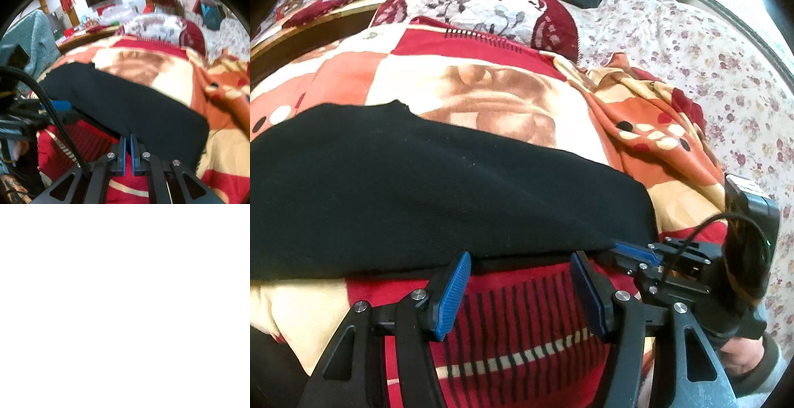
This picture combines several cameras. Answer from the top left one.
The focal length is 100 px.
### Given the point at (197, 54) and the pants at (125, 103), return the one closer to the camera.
The pants at (125, 103).

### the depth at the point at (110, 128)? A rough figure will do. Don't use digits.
Fourteen centimetres.

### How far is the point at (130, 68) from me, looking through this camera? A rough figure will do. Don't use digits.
Twenty-three centimetres.

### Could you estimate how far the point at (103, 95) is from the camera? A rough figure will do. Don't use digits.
Sixteen centimetres.

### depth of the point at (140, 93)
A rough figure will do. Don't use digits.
Sixteen centimetres.

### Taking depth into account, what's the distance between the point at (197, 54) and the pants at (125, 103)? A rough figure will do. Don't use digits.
Thirty-seven centimetres.

